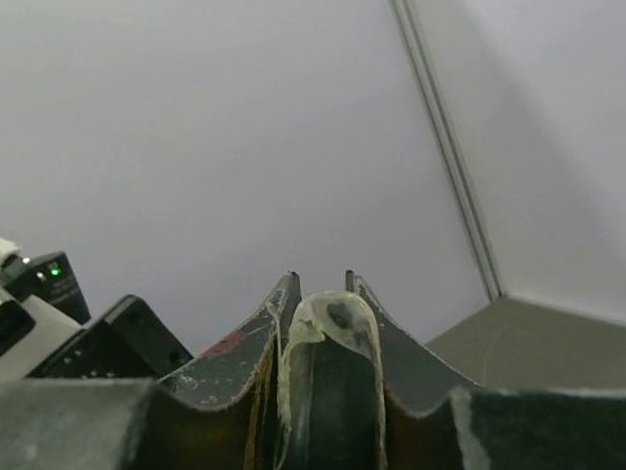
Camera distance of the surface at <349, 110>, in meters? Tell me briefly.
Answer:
The estimated depth of the surface at <349, 110> from the camera is 0.896 meters.
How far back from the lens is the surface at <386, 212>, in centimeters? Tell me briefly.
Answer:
The surface at <386, 212> appears at a camera distance of 92.8 centimeters.
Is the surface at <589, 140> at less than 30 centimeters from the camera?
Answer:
No.
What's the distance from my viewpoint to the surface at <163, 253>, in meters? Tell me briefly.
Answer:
The distance from the camera to the surface at <163, 253> is 0.803 meters.
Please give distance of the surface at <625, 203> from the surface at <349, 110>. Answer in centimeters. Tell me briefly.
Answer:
The surface at <625, 203> and the surface at <349, 110> are 46.4 centimeters apart.
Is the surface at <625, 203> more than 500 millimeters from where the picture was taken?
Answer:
Yes.
